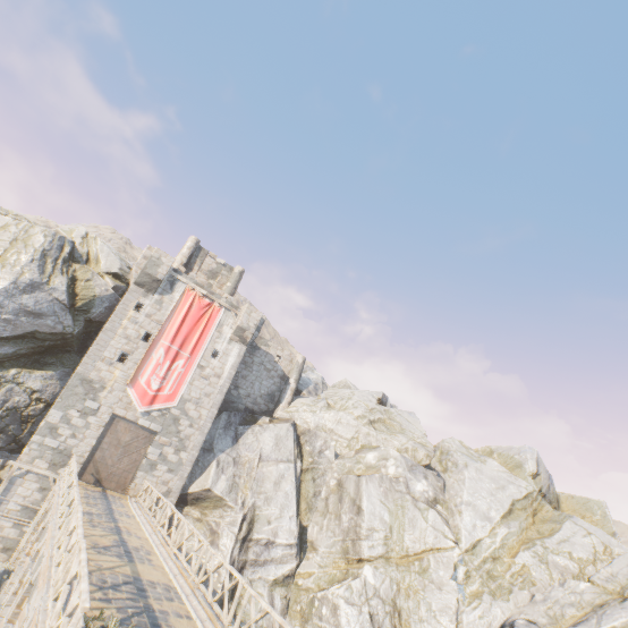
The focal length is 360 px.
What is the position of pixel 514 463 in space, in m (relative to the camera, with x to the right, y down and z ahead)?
(14.51, 10.94, 26.49)

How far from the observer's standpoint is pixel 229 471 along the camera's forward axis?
24930mm

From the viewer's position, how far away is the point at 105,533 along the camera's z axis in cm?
1287

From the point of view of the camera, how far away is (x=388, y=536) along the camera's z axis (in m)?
21.9

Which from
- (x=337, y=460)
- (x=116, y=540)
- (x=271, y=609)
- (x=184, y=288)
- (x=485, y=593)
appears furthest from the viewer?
(x=337, y=460)

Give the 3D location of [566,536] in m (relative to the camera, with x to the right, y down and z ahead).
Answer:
(14.87, 13.24, 21.46)

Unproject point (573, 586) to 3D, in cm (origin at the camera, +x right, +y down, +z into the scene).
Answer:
(1300, 1378, 1818)

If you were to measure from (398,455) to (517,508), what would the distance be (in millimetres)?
7896

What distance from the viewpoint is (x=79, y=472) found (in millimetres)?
20184

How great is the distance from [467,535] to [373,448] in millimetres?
8512

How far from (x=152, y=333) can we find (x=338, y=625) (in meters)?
20.0

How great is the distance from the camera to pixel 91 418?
2087cm

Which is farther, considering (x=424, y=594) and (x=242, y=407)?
(x=242, y=407)

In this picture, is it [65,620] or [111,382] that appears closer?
[65,620]

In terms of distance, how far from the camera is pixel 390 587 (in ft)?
64.7

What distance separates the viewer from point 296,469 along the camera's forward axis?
26.3 m

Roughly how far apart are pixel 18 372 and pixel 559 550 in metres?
32.7

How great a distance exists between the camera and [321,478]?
88.1 ft

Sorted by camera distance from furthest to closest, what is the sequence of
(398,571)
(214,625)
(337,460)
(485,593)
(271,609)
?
(337,460) > (398,571) > (485,593) > (214,625) > (271,609)

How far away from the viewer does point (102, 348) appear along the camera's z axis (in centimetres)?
2195

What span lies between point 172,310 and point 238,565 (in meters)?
16.7

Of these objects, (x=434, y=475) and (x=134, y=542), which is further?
(x=434, y=475)

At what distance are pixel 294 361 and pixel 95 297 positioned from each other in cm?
1657
